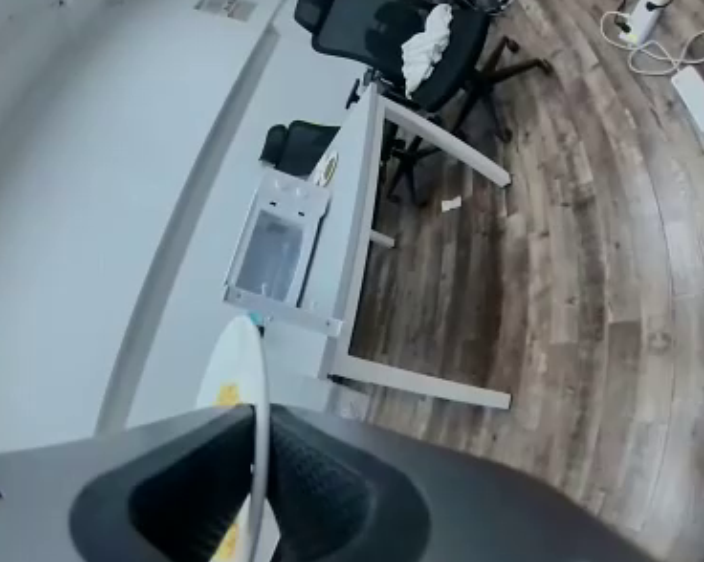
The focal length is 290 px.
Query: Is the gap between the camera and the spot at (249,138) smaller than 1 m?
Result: no
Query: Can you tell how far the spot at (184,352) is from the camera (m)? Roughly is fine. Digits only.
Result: 1.6
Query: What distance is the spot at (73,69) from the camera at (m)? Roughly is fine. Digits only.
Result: 1.3
